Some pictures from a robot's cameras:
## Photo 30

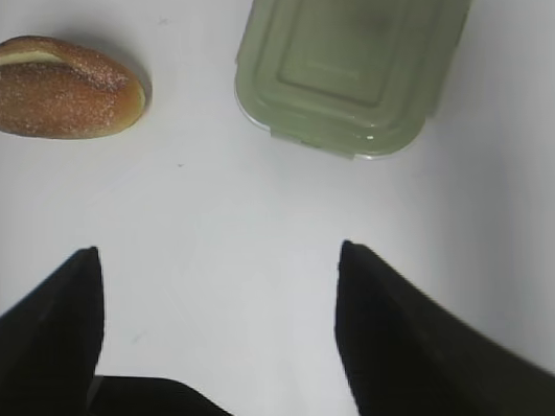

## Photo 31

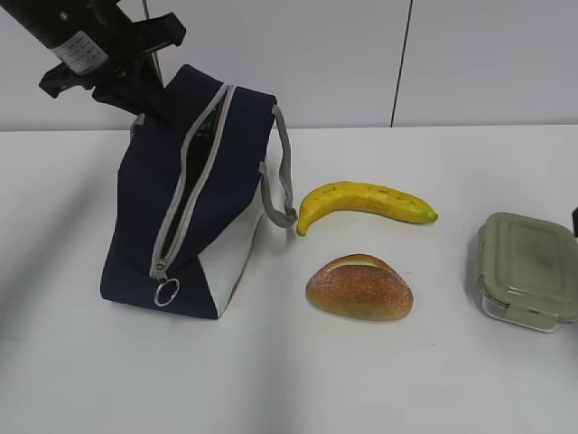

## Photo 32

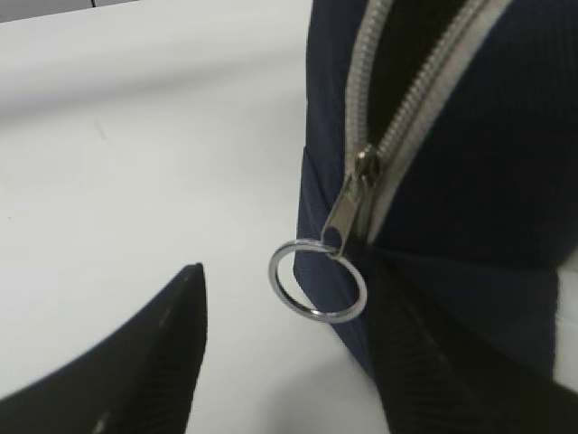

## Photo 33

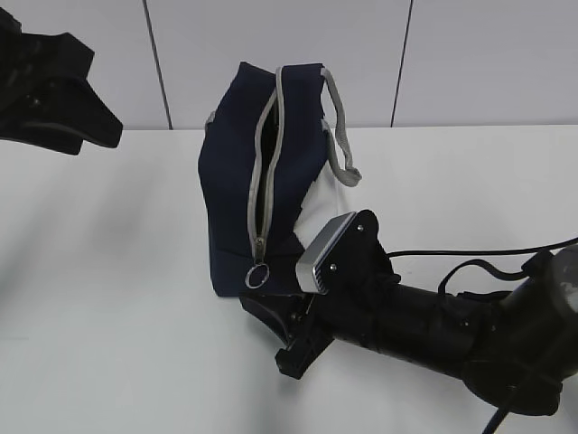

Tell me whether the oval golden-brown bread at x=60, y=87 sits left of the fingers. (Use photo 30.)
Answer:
yes
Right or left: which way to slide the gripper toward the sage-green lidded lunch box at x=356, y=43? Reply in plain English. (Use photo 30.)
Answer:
Hmm, right.
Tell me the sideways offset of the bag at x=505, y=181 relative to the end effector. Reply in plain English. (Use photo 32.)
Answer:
Best guess: 5.0 cm right.
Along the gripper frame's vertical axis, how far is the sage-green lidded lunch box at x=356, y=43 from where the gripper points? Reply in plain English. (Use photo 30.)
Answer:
Approximately 2.6 cm up.
